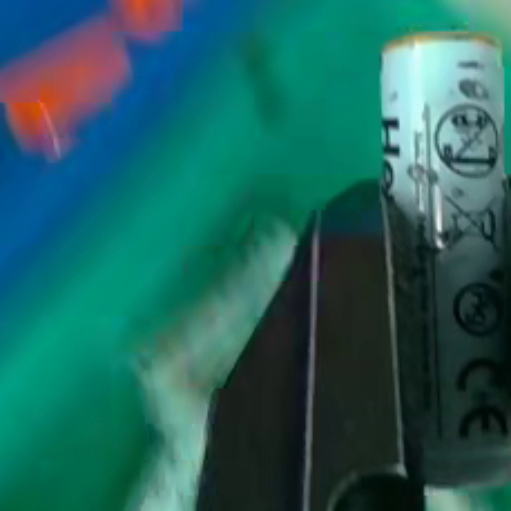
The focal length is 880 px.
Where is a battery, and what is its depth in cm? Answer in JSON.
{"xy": [442, 81], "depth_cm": 9.3}
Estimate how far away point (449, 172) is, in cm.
9.1
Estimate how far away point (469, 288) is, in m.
0.09
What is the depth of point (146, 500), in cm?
18.2
